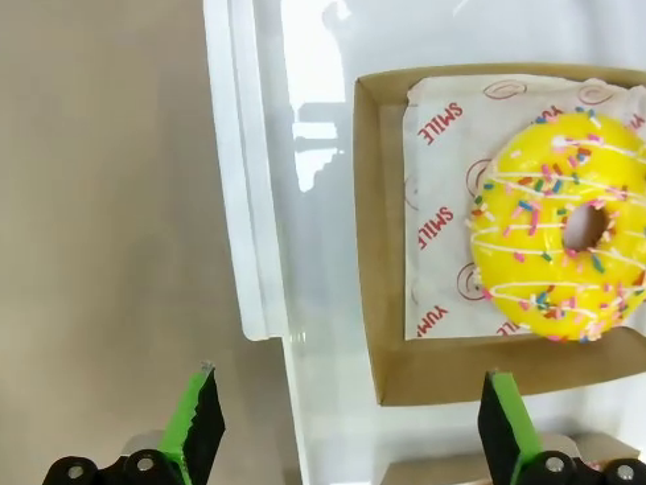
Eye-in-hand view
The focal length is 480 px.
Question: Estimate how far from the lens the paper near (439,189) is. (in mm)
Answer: about 195 mm

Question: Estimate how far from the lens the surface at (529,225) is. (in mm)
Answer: about 164 mm

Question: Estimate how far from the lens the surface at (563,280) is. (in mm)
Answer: about 167 mm

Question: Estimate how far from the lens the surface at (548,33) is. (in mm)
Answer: about 172 mm

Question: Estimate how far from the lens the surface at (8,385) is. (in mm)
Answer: about 246 mm

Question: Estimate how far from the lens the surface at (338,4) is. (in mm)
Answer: about 173 mm

